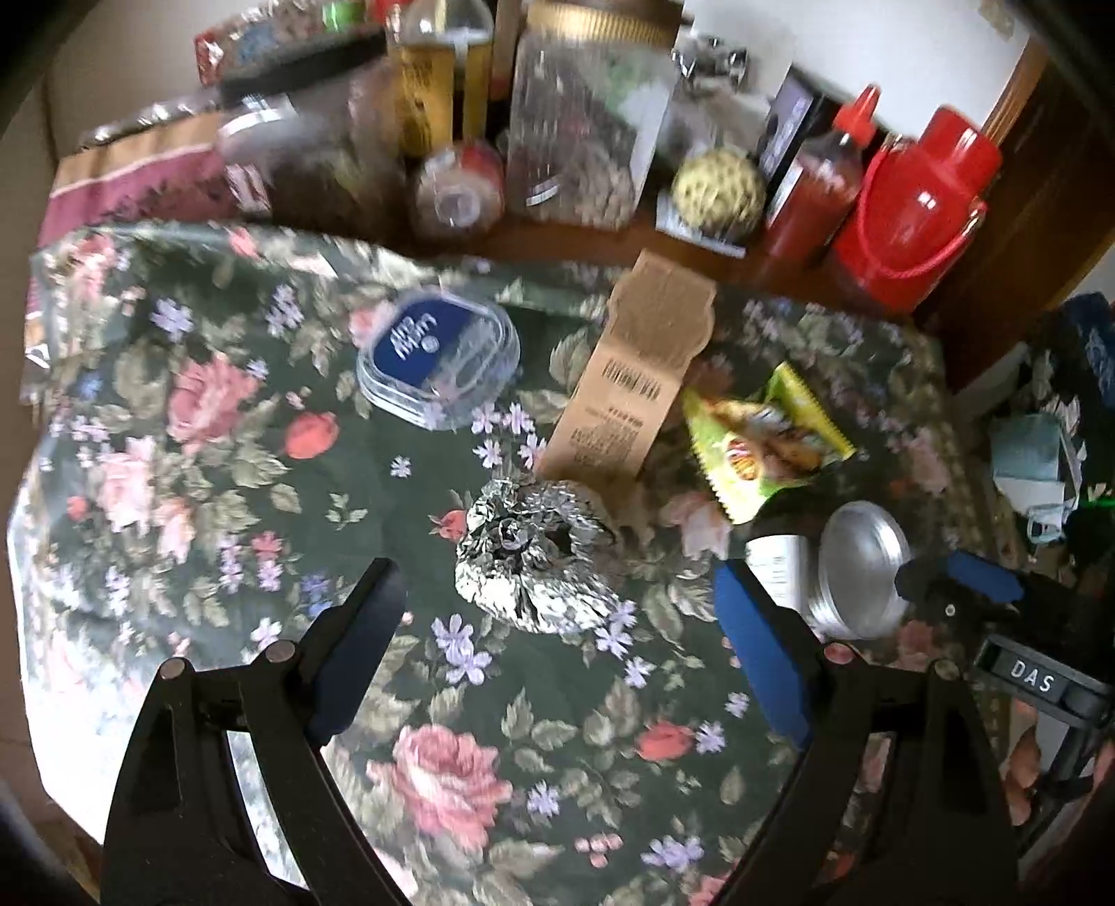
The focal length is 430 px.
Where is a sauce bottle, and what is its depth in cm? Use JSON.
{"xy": [816, 194], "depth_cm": 22.8}
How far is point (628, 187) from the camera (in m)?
0.25
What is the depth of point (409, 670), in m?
0.14
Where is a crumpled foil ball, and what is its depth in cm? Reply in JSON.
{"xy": [534, 565], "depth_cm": 13.0}
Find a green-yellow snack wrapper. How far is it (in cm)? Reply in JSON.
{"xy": [767, 431], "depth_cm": 18.4}
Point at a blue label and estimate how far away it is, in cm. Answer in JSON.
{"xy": [409, 339], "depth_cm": 19.1}
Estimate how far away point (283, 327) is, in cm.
19.6
